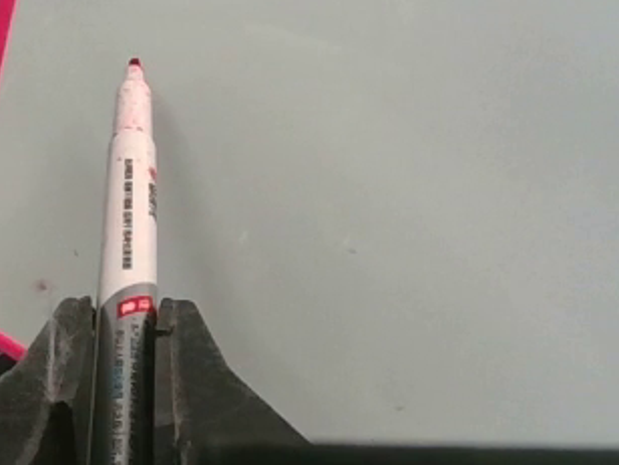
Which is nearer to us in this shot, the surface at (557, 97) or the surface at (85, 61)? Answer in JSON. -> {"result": "surface at (557, 97)"}
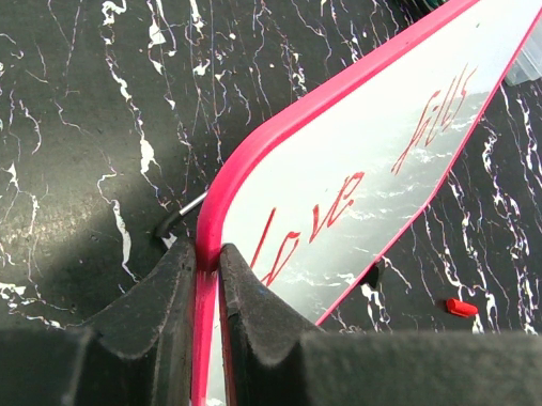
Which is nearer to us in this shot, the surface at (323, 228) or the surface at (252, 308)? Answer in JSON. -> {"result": "surface at (252, 308)"}
